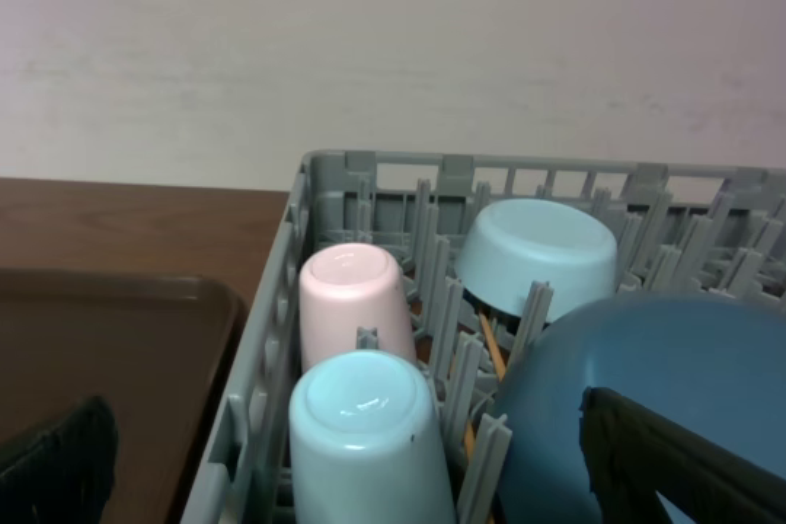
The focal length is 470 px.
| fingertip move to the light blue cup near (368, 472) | right by 0.01 m, then down by 0.06 m, then forward by 0.05 m |
